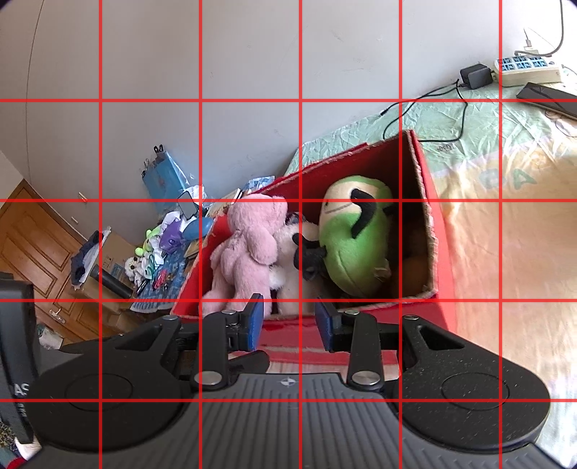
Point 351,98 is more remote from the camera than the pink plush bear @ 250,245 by 31 cm.
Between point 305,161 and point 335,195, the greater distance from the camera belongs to point 305,161.
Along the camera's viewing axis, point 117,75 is 66 cm out.
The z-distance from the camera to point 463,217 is 28 cm.
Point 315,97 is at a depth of 61 cm.
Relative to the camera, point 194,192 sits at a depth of 90 cm.
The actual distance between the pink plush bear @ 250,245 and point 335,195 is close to 10 cm.
